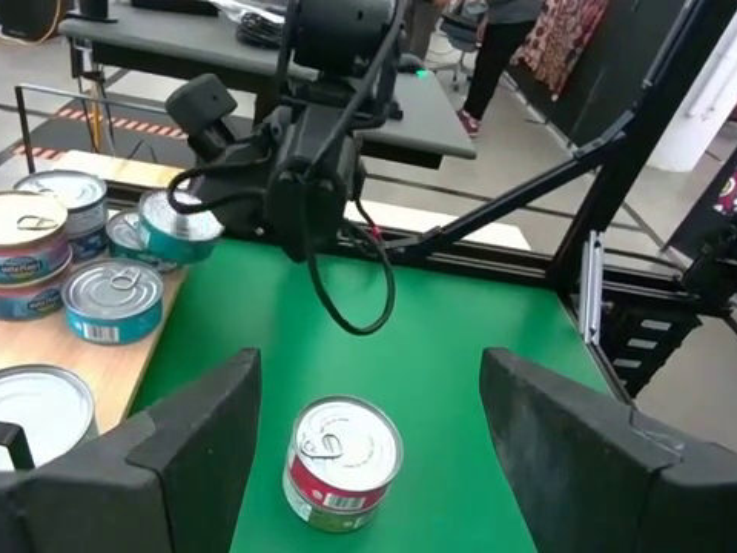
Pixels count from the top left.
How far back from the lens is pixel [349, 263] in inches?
26.8 in

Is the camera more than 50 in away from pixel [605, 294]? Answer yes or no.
No

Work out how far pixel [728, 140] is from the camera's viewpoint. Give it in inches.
164.2 in

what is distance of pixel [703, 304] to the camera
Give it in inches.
30.8 in

